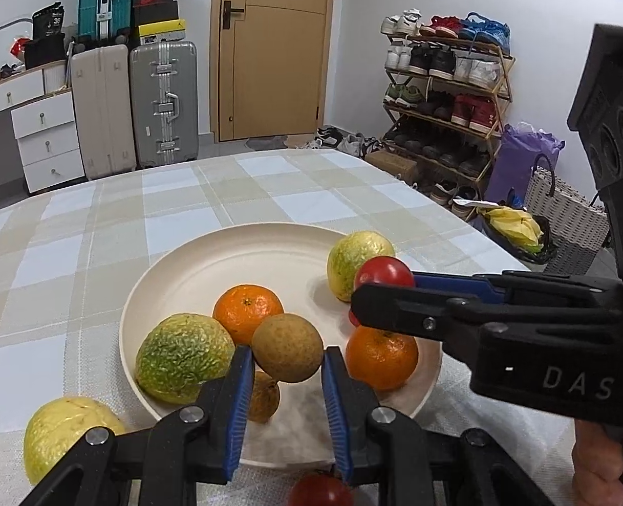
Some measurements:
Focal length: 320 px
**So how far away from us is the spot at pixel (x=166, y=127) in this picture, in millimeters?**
Estimated at 1684 mm.

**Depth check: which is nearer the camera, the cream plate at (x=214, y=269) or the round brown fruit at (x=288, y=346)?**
The round brown fruit is the nearer one.

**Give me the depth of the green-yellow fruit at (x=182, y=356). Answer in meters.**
The depth is 0.15 m.

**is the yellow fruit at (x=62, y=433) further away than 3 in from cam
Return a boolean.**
true

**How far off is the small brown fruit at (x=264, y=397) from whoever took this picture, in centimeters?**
16 cm, roughly.

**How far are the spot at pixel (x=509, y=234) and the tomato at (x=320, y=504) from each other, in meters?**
It's about 0.97 m.

